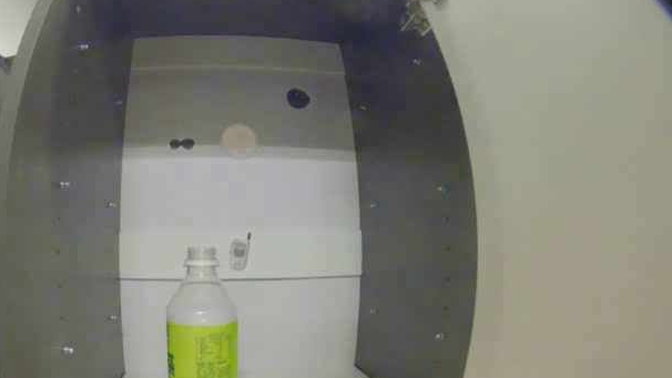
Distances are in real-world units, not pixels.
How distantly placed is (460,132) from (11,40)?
2157 mm

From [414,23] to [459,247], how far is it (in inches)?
11.32

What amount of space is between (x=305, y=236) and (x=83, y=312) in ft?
1.10

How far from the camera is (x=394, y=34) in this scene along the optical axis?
0.44m

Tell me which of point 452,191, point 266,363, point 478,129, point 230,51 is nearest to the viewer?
point 478,129

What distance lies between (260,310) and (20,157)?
0.41m

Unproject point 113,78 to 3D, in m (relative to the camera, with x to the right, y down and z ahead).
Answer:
(-0.292, -0.190, 0.404)

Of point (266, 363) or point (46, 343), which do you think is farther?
point (266, 363)

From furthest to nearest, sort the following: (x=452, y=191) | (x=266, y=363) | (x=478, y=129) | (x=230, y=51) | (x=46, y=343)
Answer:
(x=230, y=51), (x=266, y=363), (x=452, y=191), (x=478, y=129), (x=46, y=343)

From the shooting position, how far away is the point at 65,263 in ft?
0.82

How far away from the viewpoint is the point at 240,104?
1.767 ft

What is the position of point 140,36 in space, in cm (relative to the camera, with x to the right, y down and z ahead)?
(-30.7, -31.8, 49.8)

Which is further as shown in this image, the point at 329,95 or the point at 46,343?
the point at 329,95

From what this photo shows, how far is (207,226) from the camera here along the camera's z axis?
1.585 feet

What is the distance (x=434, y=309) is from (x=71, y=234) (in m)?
0.39

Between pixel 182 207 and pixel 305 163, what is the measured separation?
0.673ft

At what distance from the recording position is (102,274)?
0.35 metres

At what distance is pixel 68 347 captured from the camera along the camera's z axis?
8.90 inches

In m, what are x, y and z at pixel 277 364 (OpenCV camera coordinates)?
(-0.072, 0.305, 0.482)

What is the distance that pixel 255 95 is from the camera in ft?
1.81

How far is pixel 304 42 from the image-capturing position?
0.61m

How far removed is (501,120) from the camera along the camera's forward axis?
271 mm

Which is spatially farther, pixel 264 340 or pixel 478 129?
pixel 264 340
